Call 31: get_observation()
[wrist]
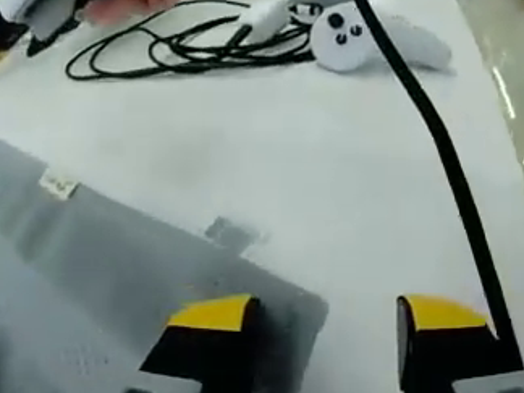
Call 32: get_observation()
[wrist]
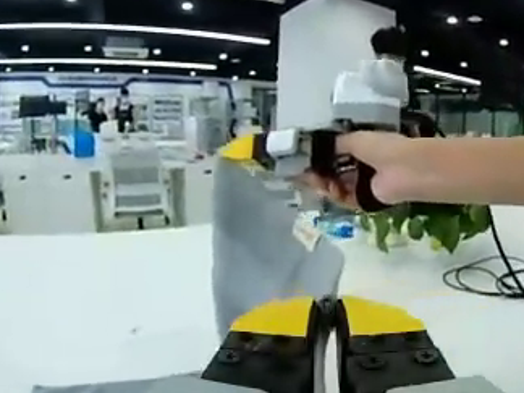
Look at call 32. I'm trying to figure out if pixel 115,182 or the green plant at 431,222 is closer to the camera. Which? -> The green plant at 431,222
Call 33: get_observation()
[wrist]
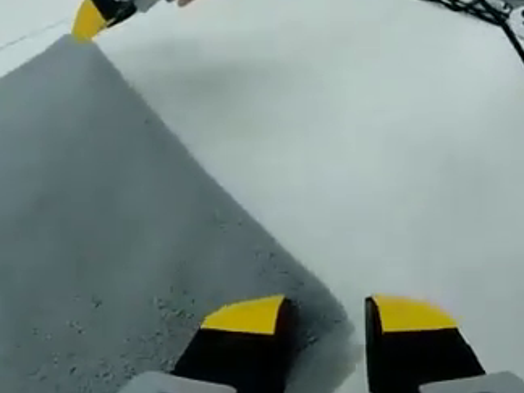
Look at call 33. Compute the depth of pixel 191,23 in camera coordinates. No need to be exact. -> Around 341 millimetres
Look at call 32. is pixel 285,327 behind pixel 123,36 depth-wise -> No
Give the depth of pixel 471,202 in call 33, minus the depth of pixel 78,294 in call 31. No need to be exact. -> 44 millimetres
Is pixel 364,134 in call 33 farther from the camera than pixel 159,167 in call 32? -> No
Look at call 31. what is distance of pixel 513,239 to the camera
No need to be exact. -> Around 145 millimetres
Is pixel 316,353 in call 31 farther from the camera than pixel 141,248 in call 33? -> No
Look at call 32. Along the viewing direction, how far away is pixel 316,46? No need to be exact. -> Around 3485 millimetres
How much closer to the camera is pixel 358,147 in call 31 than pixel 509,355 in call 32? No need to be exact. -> 195 millimetres
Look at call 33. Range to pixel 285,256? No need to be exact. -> Around 171 millimetres
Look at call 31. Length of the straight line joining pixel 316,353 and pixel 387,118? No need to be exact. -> Around 174 millimetres
